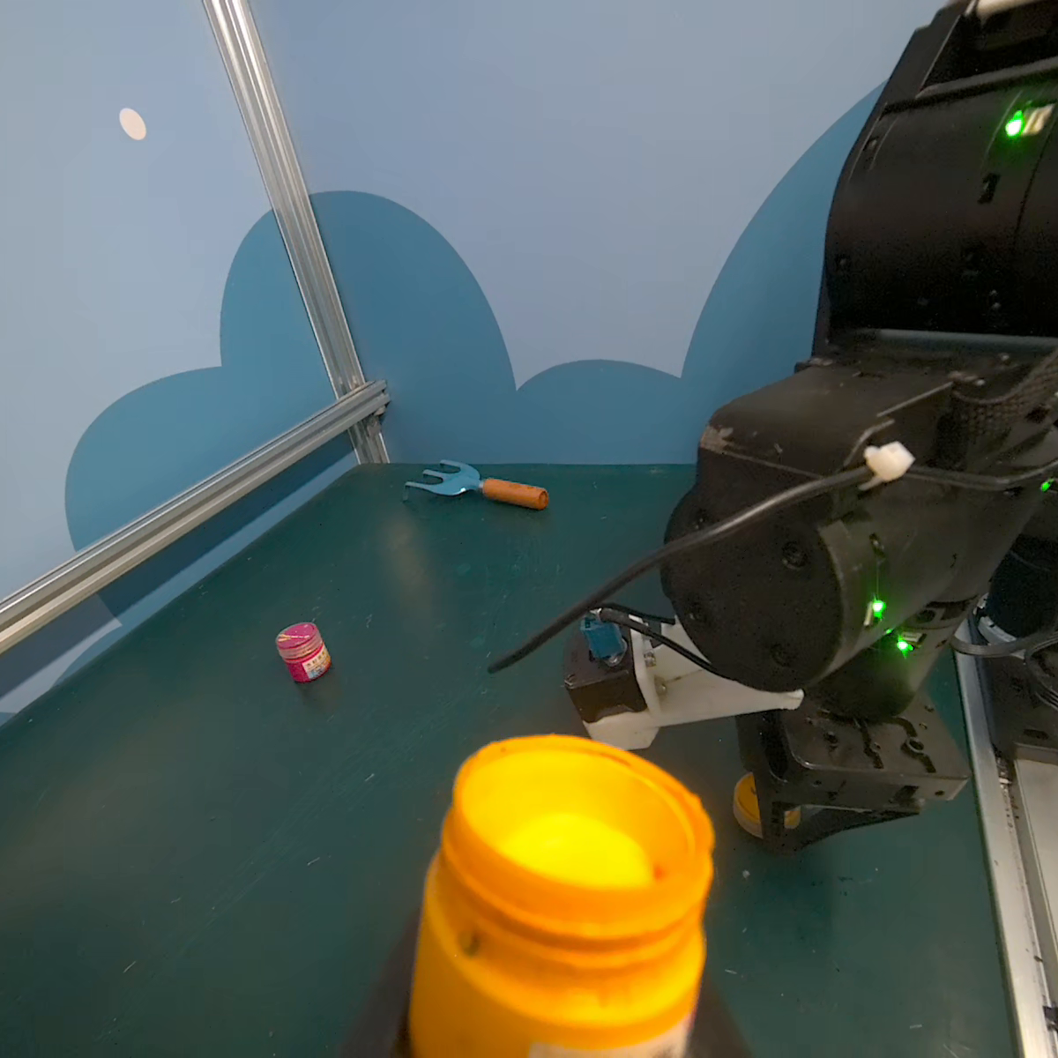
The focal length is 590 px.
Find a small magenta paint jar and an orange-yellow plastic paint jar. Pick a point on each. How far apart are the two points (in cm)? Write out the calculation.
Small magenta paint jar: at (305, 655), depth ≈ 45.9 cm
Orange-yellow plastic paint jar: at (510, 909), depth ≈ 5.7 cm
Offset in the image plane ≈ 17.5 cm
Depth offset = 45.9 - 5.7 = 40.2 cm
Straight-line distance = sqrt(offset in the image plane^2 + depth offset^2) = sqrt(17.5^2 + 40.2^2) = 43.8 cm
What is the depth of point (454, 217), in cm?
65.3
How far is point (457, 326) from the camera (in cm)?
71.9
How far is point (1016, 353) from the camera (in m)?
0.152
